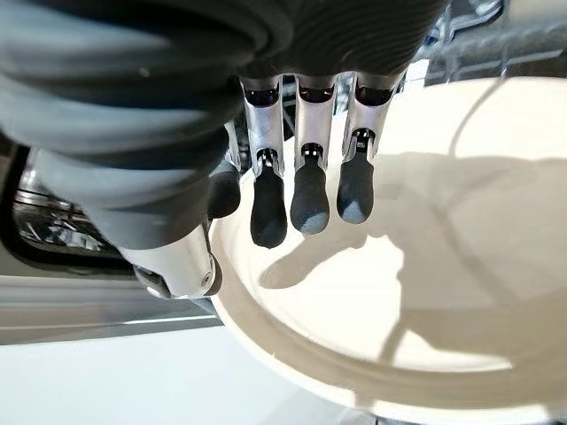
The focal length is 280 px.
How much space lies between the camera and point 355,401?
4.63 inches

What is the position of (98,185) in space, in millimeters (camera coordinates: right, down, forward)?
(-36, -8, 60)

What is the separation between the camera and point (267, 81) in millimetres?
109

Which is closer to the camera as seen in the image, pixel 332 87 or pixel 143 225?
pixel 143 225

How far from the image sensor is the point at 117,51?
4.5 cm

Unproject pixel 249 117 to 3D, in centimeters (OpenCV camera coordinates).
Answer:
(-0.9, -4.9, 12.7)

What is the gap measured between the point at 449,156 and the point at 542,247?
7.9 centimetres

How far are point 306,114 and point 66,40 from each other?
97mm

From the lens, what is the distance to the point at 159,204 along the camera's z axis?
6.8 centimetres

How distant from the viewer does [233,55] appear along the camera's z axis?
0.054 metres

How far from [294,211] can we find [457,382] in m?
0.103

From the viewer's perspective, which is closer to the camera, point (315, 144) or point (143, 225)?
point (143, 225)

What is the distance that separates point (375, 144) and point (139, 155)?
0.111 meters

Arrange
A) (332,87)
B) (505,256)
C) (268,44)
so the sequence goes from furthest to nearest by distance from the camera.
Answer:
1. (505,256)
2. (332,87)
3. (268,44)

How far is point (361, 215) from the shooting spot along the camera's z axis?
0.422ft

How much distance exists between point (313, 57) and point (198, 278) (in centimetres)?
7.1

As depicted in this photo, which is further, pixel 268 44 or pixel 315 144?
pixel 315 144

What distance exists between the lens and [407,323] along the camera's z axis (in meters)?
0.149

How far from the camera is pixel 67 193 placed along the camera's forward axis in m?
0.064

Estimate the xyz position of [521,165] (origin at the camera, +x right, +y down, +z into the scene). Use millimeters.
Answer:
(157, -38, 176)

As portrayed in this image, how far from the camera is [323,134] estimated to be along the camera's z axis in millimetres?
132

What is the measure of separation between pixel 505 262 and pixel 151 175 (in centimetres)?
18.9

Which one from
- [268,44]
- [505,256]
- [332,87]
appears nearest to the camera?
[268,44]
